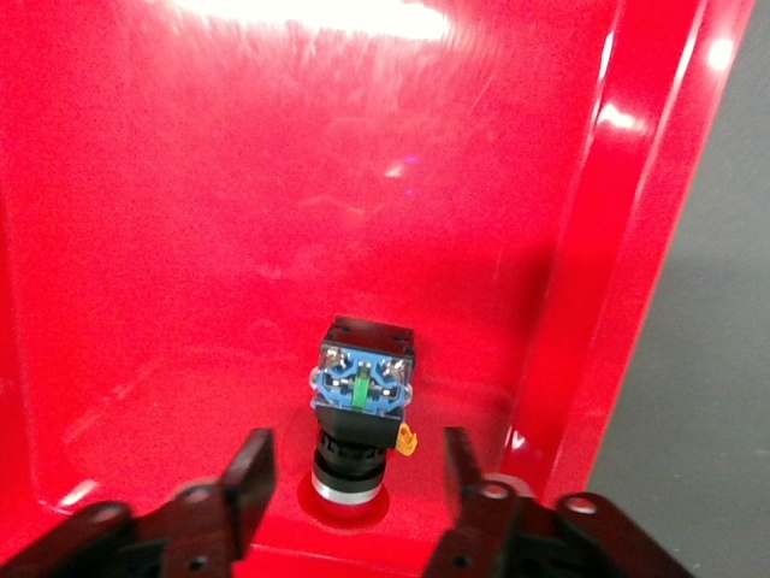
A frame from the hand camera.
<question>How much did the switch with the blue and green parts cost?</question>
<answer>I can't tell its price from the photo.</answer>
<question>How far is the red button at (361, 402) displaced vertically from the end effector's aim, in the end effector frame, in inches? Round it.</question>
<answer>up: 1</answer>
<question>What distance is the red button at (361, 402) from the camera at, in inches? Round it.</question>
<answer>6</answer>
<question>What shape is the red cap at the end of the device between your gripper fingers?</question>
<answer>Round, like a disc.</answer>
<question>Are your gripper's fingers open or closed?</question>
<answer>They are open, with a wide gap between them.</answer>
